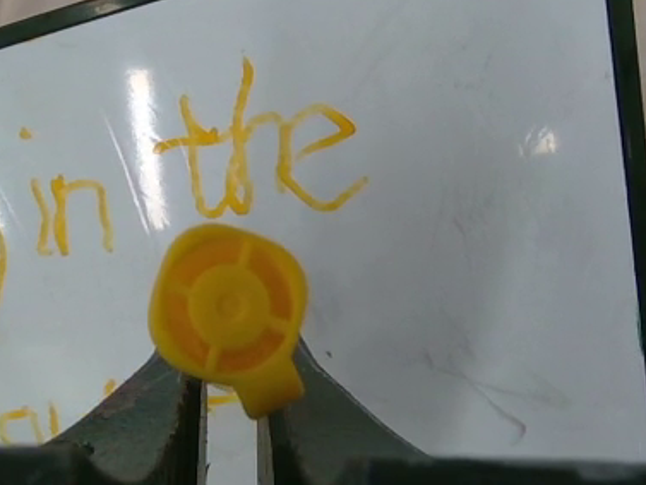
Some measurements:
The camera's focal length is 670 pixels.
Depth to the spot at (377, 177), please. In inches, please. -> 7 in
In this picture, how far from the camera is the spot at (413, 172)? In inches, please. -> 7 in
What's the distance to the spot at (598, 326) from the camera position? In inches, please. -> 7 in
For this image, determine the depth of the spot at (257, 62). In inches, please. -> 7 in
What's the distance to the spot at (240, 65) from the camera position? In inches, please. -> 7 in
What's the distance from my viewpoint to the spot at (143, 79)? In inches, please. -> 7 in
